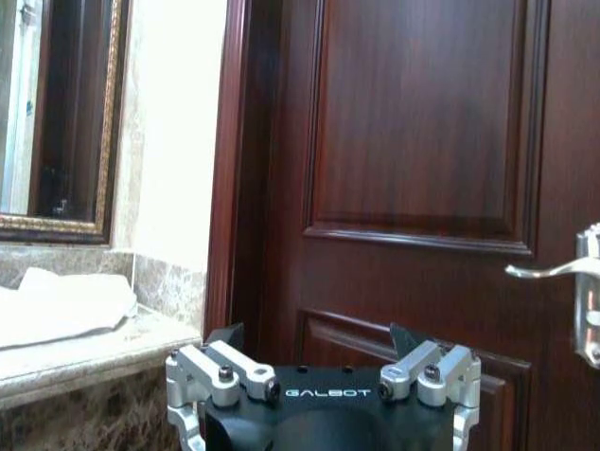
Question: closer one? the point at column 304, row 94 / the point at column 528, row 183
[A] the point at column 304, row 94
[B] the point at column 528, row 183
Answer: [B]

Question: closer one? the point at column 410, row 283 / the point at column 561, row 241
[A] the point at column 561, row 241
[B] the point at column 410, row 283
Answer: [A]

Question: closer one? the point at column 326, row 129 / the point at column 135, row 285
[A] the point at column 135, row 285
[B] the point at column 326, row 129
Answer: [B]

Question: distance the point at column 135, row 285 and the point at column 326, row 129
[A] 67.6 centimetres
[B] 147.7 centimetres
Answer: [A]

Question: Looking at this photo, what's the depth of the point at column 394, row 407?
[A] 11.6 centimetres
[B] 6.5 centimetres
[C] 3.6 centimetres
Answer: [A]

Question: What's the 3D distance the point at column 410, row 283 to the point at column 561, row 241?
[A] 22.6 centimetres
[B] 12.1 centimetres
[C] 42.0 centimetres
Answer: [A]

